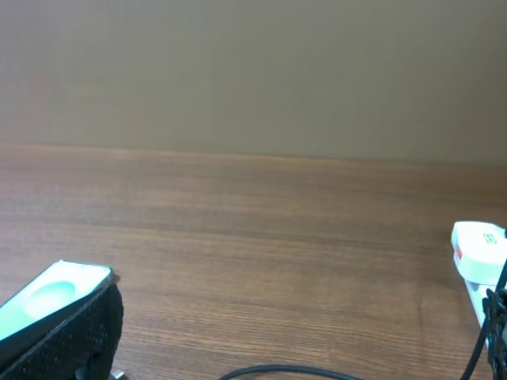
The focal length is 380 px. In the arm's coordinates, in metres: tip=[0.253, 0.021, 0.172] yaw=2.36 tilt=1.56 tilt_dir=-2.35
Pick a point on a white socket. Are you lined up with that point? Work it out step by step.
White socket: pixel (498, 256)
Spot straight below the gripper: below the picture
Offset right in the picture: about 0.163 m
Offset up in the picture: about 0.190 m
Picture right, in the arm's axes = (cos(yaw), sin(yaw)) = (cos(2.36), sin(2.36)) = (-0.710, 0.704)
Picture up, in the arm's axes = (-sin(yaw), cos(yaw)) = (-0.704, -0.710)
Move = offset right * picture right + offset up * picture up = 0.163 * (-0.710, 0.704) + 0.190 * (-0.704, -0.710) = (-0.249, -0.020) m
Target = tip + move = (0.253, 0.021) + (-0.249, -0.020) = (0.004, 0.001) m
Length of the move = sqrt((-0.249)^2 + (-0.020)^2) = 0.250 m
Lined up (within 0.02 m)? 0.250 >= 0.02, so no
